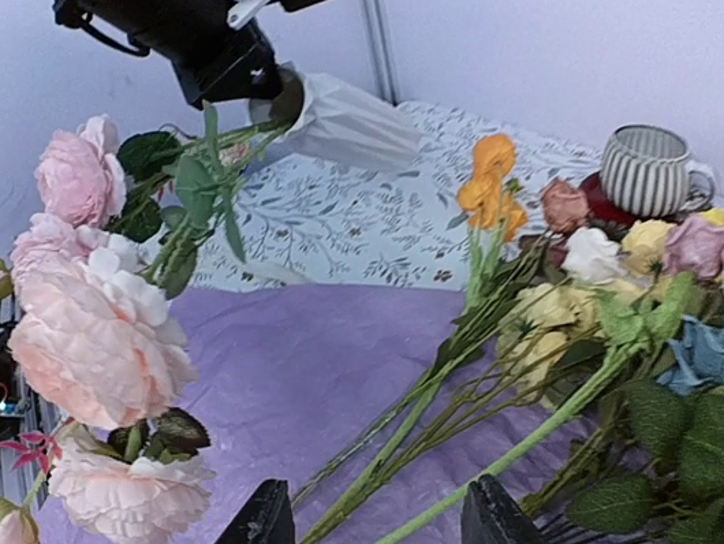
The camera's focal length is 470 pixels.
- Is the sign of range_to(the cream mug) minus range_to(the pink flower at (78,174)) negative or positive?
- Positive
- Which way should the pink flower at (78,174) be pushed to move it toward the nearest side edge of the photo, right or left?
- Left
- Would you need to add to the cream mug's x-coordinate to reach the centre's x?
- No
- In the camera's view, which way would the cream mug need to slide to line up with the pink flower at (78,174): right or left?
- Left
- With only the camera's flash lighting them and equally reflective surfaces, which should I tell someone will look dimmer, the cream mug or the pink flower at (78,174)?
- The cream mug
